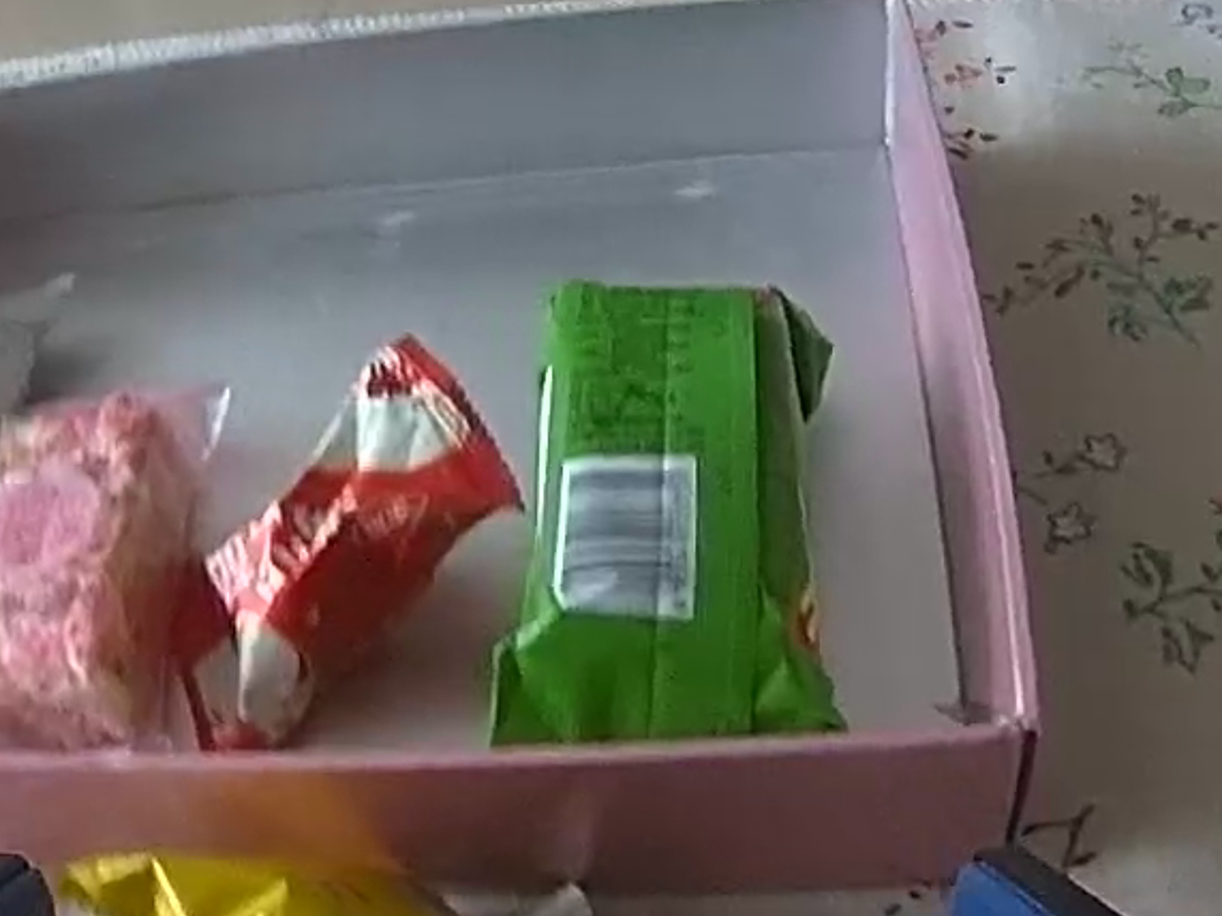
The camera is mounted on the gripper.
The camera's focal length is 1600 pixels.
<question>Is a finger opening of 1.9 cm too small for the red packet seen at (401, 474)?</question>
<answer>Yes.</answer>
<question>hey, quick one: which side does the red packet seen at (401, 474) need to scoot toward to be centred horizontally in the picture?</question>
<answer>Right.</answer>
